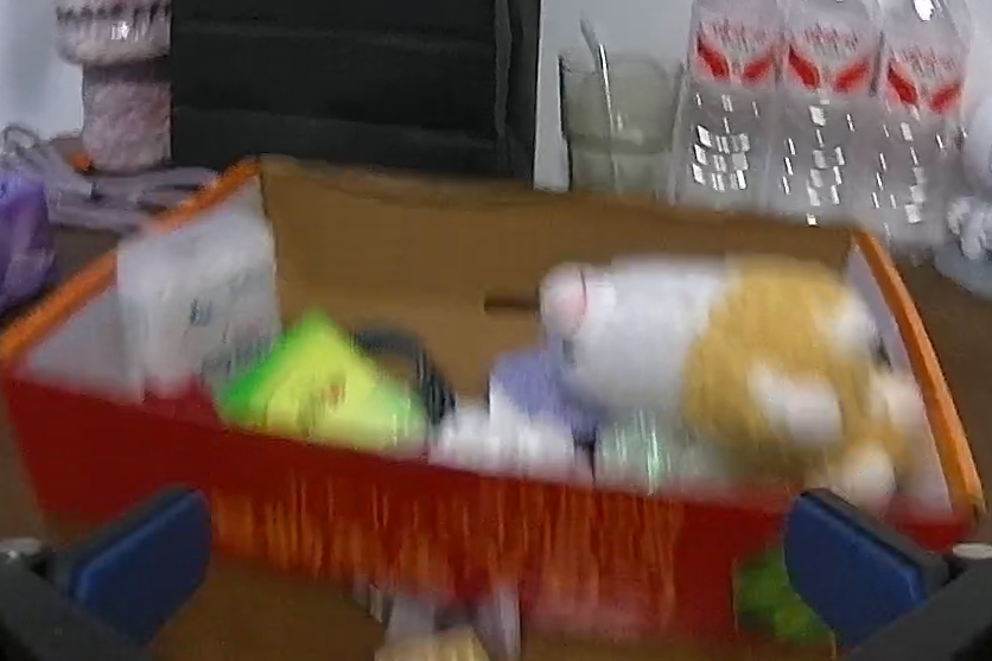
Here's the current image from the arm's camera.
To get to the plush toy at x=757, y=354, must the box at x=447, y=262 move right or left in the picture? right
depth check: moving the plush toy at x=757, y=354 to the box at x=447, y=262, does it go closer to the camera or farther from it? farther
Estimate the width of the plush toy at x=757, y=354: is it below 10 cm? yes
